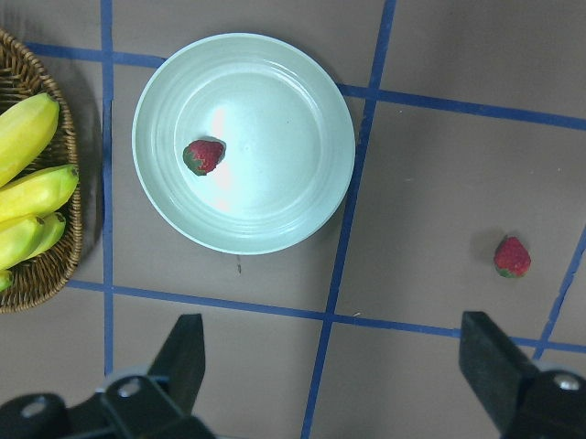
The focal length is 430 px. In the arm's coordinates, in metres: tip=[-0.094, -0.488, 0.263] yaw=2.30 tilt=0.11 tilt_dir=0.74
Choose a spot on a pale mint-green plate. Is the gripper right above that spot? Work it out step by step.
Pale mint-green plate: pixel (247, 91)
Going straight down, the gripper lands at: (318, 175)
Gap right in the image ≈ -0.062 m
Gap up in the image ≈ 0.077 m
Image right, in the arm's axes = (cos(yaw), sin(yaw)) = (cos(2.30), sin(2.30)) = (-0.666, 0.746)
Image up, in the arm's axes = (-sin(yaw), cos(yaw)) = (-0.746, -0.666)
Move = gap right · image right + gap up · image up = -0.062 · (-0.666, 0.746) + 0.077 · (-0.746, -0.666) = (-0.016, -0.098) m
New position = tip + move = (-0.094, -0.488) + (-0.016, -0.098) = (-0.110, -0.586) m
Distance to move = √((-0.016)² + (-0.098)²) = 0.099 m
Lined up (within 0.02 m)? 0.099 ≥ 0.02, so no
